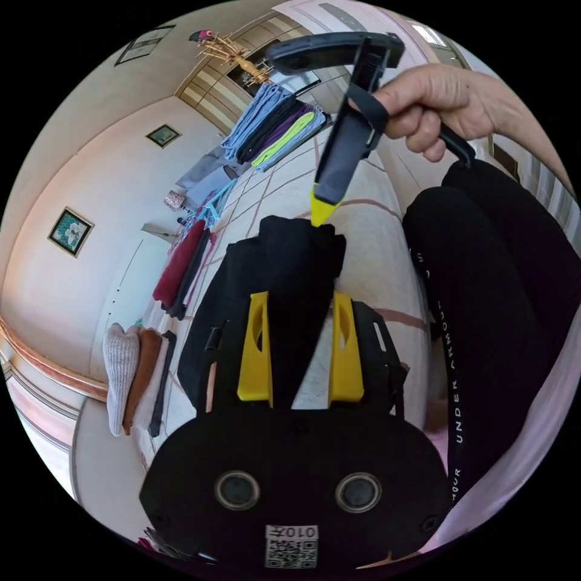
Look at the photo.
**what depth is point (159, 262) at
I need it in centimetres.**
193.2cm.

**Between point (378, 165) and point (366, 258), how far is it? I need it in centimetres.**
38.7cm.

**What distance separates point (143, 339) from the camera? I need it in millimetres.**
442mm.

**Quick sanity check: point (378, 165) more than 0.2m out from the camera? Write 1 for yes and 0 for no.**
1

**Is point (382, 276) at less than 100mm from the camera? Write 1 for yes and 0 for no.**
0

